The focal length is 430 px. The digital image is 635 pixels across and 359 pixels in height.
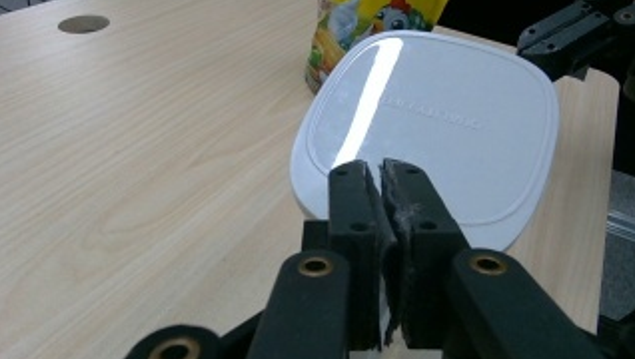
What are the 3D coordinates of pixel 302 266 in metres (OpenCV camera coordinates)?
(-0.002, 0.014, 0.072)

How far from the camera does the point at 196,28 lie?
461mm

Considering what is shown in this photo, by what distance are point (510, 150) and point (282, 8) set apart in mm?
442

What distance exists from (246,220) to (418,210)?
193 mm

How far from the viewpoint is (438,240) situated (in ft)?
0.25

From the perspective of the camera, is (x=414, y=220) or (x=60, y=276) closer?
(x=414, y=220)

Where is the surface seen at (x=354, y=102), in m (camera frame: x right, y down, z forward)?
(0.014, -0.029, 0.160)

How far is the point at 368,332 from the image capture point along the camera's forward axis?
79mm

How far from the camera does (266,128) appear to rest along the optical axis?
33.6 cm

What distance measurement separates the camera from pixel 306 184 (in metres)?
0.13

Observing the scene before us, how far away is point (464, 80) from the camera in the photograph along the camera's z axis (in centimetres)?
16.2

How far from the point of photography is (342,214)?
0.282 ft

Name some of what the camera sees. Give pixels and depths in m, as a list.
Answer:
- lid [430,126]: 0.148 m

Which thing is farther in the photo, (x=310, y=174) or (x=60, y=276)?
(x=60, y=276)

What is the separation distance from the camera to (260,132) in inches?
13.04

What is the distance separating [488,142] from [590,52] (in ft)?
0.29

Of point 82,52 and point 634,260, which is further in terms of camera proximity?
point 634,260

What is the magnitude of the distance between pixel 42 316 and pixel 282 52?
306 mm
